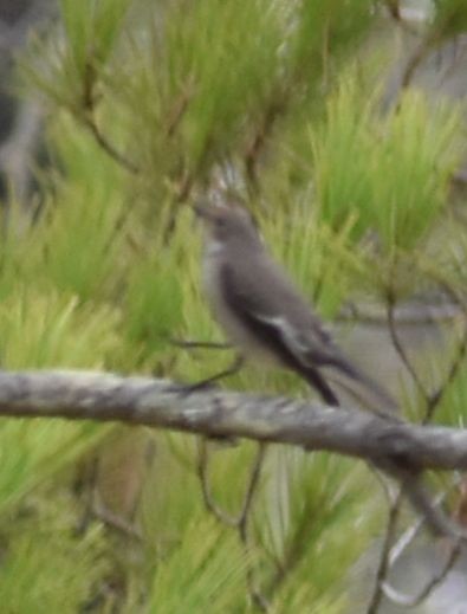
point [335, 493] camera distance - 1.16 m
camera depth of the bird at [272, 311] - 1.29 m
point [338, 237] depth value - 1.16 m
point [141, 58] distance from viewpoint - 1.28 m
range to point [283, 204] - 1.27 m
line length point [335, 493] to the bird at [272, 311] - 0.15 m
